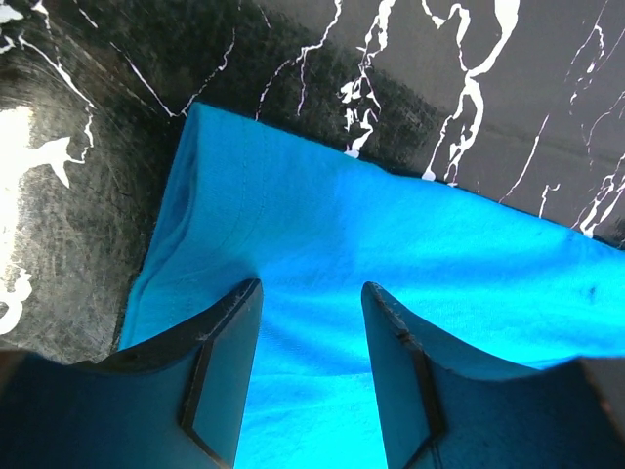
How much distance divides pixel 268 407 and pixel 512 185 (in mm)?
160

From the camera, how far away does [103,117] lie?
0.11 m

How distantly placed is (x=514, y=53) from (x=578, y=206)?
110mm

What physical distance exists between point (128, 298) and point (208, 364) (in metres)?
0.07

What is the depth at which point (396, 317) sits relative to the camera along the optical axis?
0.10 meters

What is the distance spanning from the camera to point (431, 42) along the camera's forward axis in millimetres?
135

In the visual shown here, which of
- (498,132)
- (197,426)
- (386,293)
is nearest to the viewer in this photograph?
(197,426)

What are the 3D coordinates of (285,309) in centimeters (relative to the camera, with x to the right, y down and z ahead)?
(-1.2, 3.0, 16.0)

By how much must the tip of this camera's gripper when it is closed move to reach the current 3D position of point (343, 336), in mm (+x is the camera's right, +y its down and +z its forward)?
(16, 27, 29)

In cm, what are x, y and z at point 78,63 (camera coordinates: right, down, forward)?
(-6.2, -4.6, 10.0)

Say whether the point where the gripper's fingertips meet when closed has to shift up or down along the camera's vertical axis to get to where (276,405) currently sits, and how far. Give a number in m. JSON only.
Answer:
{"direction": "down", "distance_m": 0.062}

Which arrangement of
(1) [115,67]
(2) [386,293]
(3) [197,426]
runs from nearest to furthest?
(3) [197,426]
(1) [115,67]
(2) [386,293]

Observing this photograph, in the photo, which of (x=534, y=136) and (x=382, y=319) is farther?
(x=534, y=136)

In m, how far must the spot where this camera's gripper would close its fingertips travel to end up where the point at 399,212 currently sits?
0.05

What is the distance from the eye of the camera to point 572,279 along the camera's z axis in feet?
0.72

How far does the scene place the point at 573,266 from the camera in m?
0.22

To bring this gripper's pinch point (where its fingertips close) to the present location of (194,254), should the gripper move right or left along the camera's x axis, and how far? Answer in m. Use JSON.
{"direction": "left", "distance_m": 0.039}

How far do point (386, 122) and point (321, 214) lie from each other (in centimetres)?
4.2

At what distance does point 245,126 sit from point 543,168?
0.15 meters

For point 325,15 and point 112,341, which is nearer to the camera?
point 325,15

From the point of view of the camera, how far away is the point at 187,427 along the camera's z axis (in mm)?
68

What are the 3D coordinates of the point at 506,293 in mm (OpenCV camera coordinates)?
(105, 30, 206)

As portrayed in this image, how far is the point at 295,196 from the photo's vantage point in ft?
0.44

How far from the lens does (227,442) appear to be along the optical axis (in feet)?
0.33

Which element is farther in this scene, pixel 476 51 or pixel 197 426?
pixel 476 51

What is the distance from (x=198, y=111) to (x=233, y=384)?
8.1 centimetres

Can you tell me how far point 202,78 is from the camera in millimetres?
113
